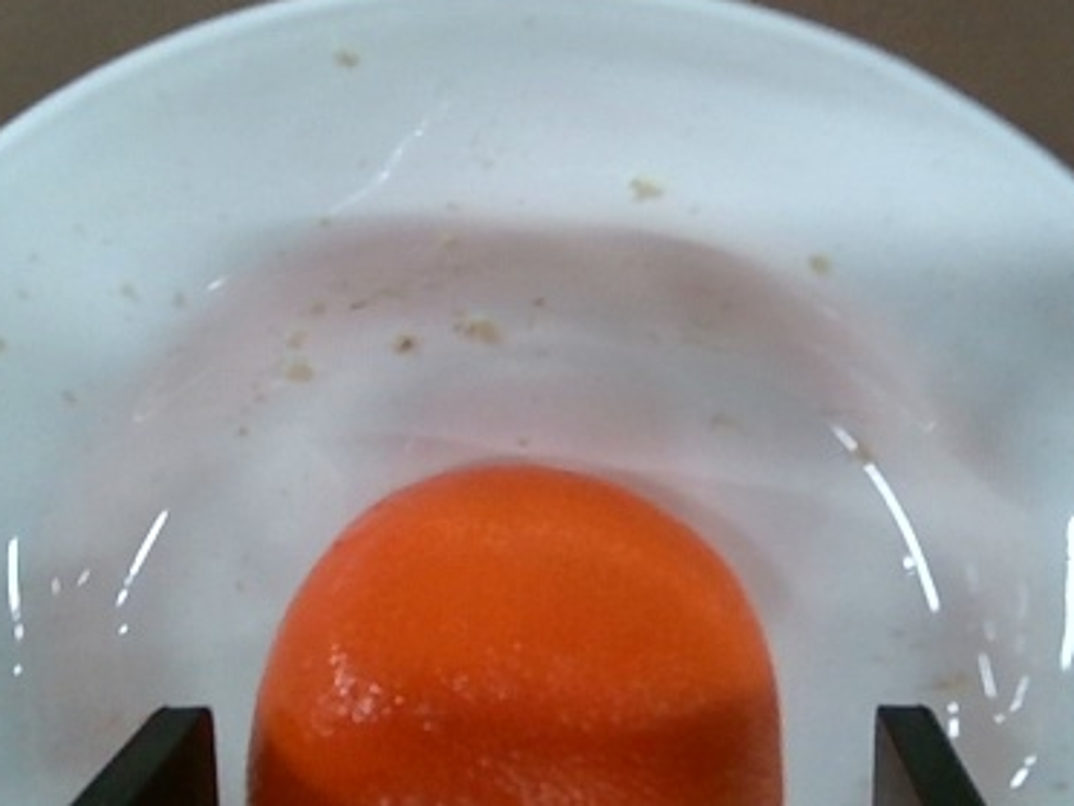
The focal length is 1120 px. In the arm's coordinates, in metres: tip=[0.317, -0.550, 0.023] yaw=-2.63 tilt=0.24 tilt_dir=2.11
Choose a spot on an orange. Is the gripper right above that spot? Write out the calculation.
Orange: at (515, 746)
Going straight down, the gripper lands at: (548, 733)
Error right in the picture ~ -0.001 m
Error up in the picture ~ 0.020 m
Picture right, in the arm's axes = (cos(yaw), sin(yaw)) = (cos(-2.63), sin(-2.63)) = (-0.872, -0.490)
Picture up, in the arm's axes = (-sin(yaw), cos(yaw)) = (0.490, -0.872)
Move = error right * picture right + error up * picture up = -0.001 * (-0.872, -0.490) + 0.020 * (0.490, -0.872) = (0.011, -0.017) m
Target = tip + move = (0.317, -0.550) + (0.011, -0.017) = (0.328, -0.567) m
Distance to move = sqrt(0.011**2 + (-0.017)**2) = 0.02025 m
Lined up (within 0.02 m)? 0.02025 >= 0.02, so no
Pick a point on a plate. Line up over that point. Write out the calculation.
Plate: at (356, 241)
Going straight down, the gripper lands at: (548, 733)
Error right in the picture ~ -0.026 m
Error up in the picture ~ 0.070 m
Picture right, in the arm's axes = (cos(yaw), sin(yaw)) = (cos(-2.63), sin(-2.63)) = (-0.872, -0.490)
Picture up, in the arm's axes = (-sin(yaw), cos(yaw)) = (0.490, -0.872)
Move = error right * picture right + error up * picture up = -0.026 * (-0.872, -0.490) + 0.070 * (0.490, -0.872) = (0.057, -0.048) m
Target = tip + move = (0.317, -0.550) + (0.057, -0.048) = (0.374, -0.598) m
Distance to move = sqrt(0.057**2 + (-0.048)**2) = 0.075 m
Lined up already (within 0.02 m)? 0.075 >= 0.02, so no
